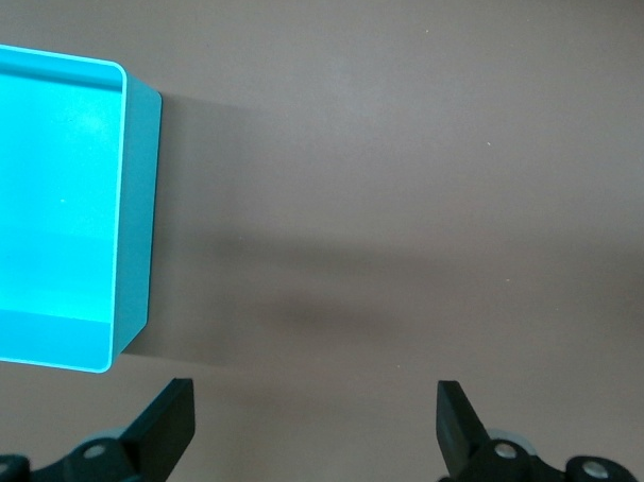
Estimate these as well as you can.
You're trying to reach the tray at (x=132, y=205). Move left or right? Left.
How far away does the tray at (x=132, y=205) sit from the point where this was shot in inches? Approx. 17.6 inches.
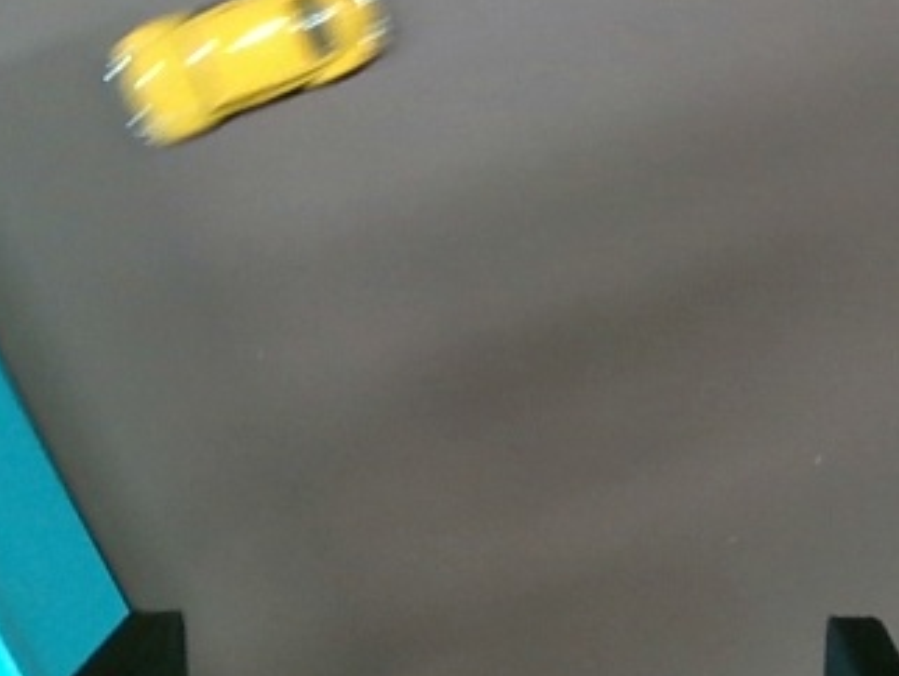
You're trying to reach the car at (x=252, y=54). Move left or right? Left.
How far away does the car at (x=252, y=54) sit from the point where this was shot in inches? Approx. 18.0 inches.
